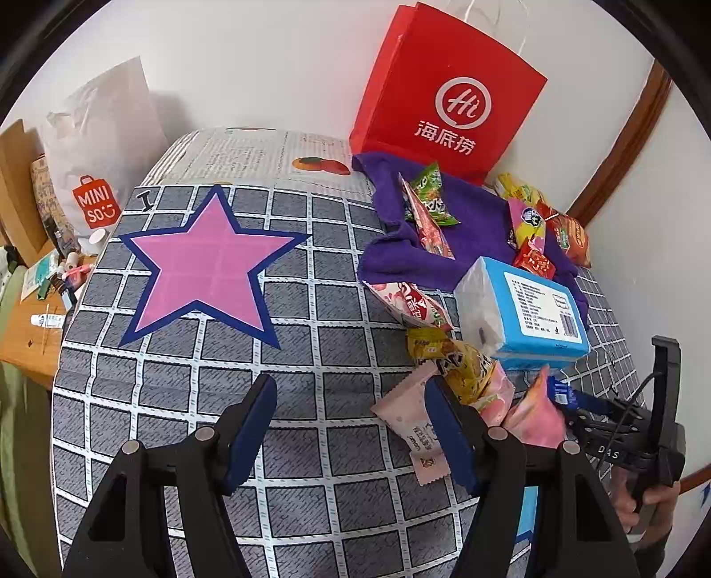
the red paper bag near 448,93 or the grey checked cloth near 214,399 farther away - the red paper bag
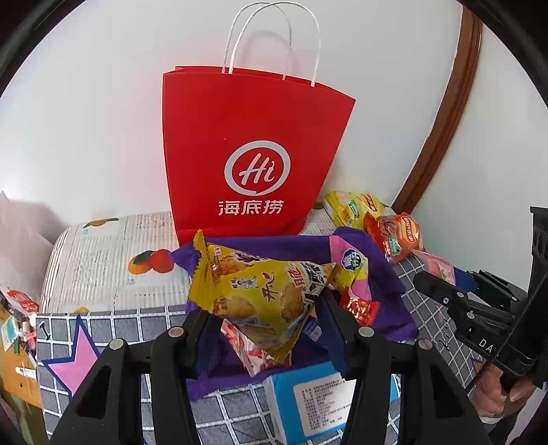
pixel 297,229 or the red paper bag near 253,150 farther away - pixel 297,229
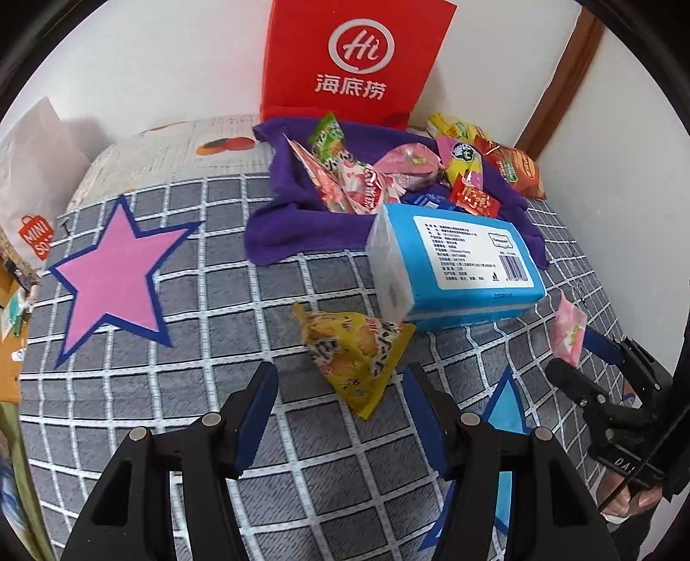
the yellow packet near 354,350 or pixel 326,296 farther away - pixel 326,296
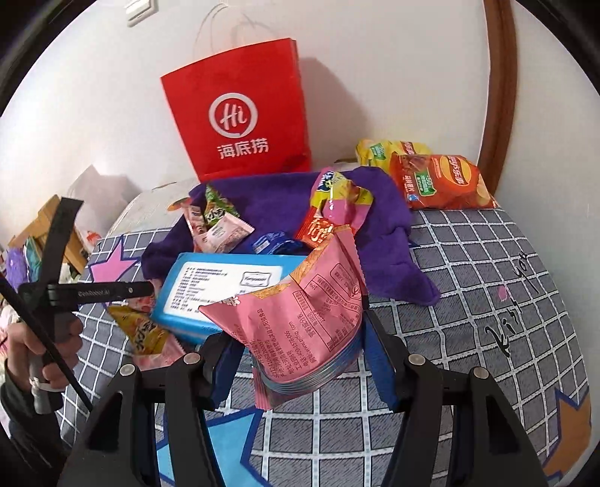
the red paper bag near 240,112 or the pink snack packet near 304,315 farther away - the red paper bag
